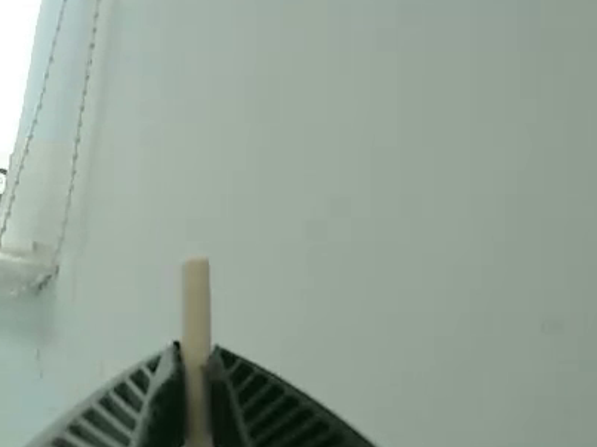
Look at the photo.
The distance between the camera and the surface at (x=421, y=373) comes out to 17 inches.
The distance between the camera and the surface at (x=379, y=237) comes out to 17 inches.
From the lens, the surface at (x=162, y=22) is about 18 inches away.
